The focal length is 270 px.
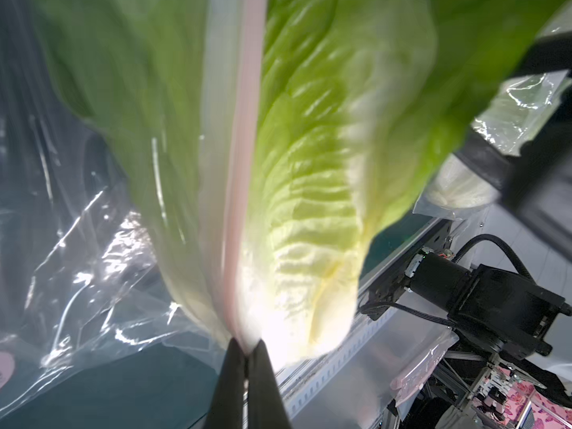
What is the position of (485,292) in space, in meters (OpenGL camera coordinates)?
(0.239, -0.088, -0.371)

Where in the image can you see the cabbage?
[321,180]

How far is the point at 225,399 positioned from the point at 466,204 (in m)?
0.308

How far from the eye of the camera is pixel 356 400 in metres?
0.537

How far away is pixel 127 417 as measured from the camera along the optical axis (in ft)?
0.615

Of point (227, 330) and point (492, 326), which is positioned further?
point (492, 326)

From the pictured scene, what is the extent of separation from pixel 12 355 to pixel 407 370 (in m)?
0.745

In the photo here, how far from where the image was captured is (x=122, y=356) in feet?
0.542

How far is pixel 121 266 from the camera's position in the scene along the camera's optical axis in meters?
0.142

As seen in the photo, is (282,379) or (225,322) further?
(282,379)

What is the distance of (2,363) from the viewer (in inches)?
4.62

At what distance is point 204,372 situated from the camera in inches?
8.94

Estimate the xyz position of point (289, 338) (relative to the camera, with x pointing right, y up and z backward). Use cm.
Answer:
(0.0, -4.5, -10.7)

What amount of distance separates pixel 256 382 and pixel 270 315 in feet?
0.084

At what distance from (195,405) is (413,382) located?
661 millimetres

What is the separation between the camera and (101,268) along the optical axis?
5.29 inches

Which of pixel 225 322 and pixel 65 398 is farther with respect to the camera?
pixel 65 398

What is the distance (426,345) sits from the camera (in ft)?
2.437
